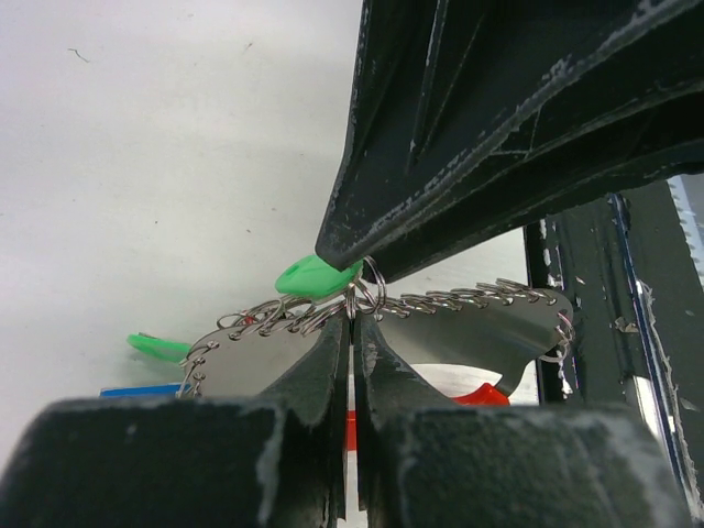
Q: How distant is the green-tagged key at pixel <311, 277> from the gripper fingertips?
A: 0.021 m.
